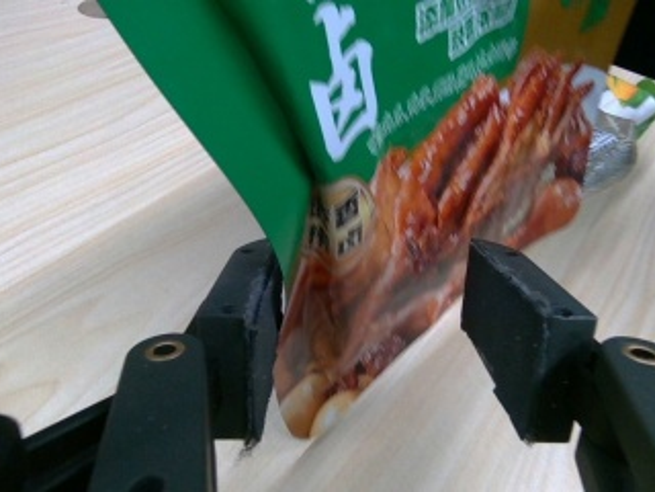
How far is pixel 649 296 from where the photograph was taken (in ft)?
0.699

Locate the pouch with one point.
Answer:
(414,185)

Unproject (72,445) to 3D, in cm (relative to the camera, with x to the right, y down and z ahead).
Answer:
(-3.5, 2.8, 6.2)

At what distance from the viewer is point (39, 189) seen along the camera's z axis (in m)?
0.232

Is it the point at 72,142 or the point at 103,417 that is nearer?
the point at 103,417

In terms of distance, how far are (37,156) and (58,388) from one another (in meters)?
0.145

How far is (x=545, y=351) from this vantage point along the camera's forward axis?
7.3 cm

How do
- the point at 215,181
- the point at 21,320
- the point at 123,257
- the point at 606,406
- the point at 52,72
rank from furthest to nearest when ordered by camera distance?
the point at 52,72
the point at 215,181
the point at 123,257
the point at 21,320
the point at 606,406

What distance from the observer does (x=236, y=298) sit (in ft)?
0.258

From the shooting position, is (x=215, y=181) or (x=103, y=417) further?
(x=215, y=181)

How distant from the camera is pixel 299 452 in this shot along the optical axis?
15.6 cm

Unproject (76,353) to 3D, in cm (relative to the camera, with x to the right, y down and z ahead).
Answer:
(-9.9, 4.2, 17.5)

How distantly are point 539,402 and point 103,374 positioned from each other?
156 millimetres

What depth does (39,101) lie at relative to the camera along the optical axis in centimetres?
28.2

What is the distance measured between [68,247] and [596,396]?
0.710 feet

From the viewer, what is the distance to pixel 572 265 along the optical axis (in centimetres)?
22.2

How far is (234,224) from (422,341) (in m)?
0.108

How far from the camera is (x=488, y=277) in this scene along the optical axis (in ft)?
0.306
